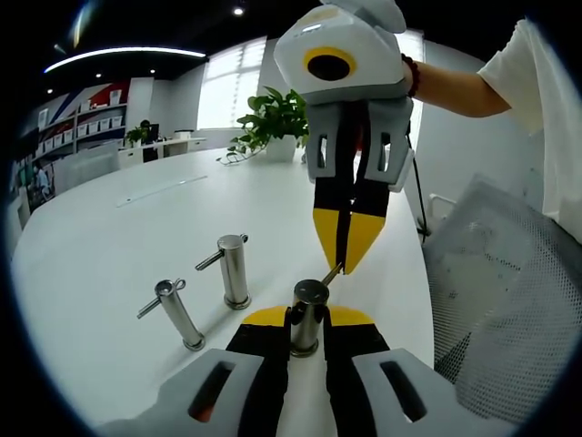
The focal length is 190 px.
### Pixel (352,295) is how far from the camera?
I'd estimate 18.3 centimetres.

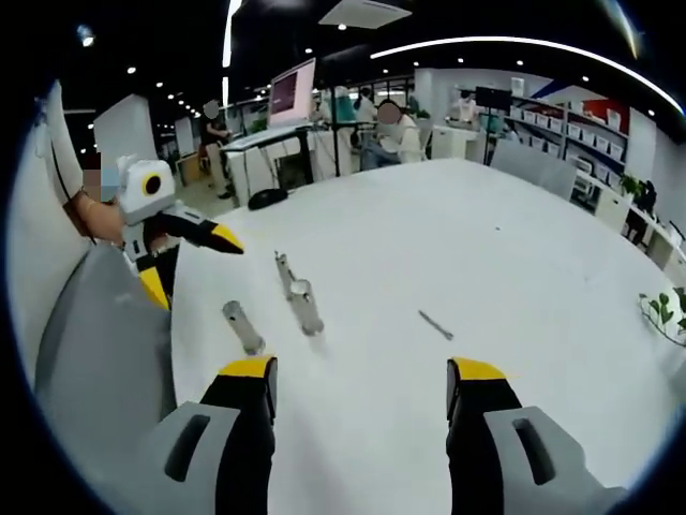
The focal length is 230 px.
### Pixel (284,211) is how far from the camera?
I'd estimate 49.4 centimetres.

